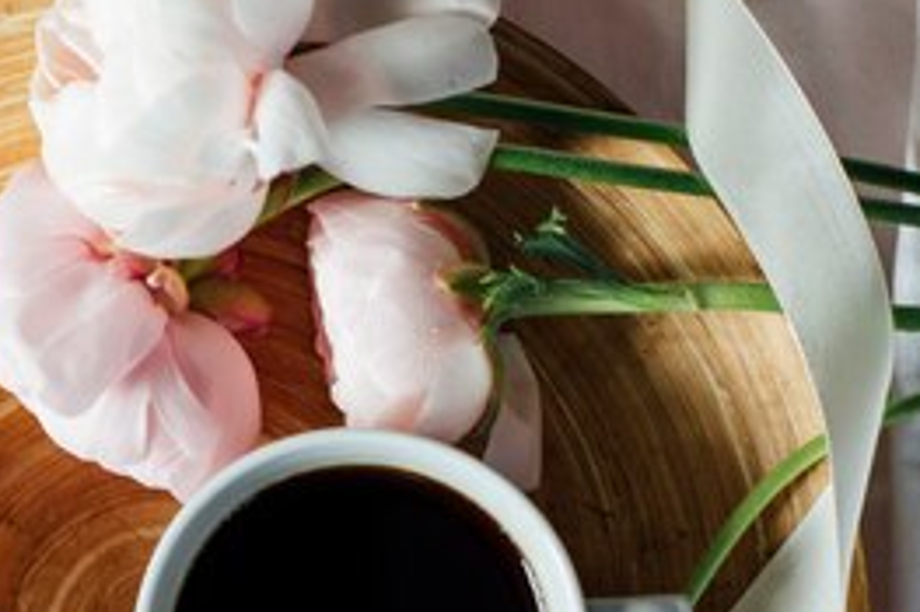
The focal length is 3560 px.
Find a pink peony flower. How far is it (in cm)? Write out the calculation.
Position in the image: (232, 40)
Edge pixels: (40, 57), (491, 43)
Size in pixels = sqrt((491 - 40)^2 + (57 - 43)^2) = 451 px
Actual size ≈ 7.8 cm
Distance from the camera = focal length * actual size / size in pixels = 3560 * 7.8 / 451 = 61.6 cm
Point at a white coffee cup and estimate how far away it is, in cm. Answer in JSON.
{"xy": [547, 585], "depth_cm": 65.0}
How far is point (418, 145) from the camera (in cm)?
62.9
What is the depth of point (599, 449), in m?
0.687
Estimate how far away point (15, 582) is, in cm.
69.5
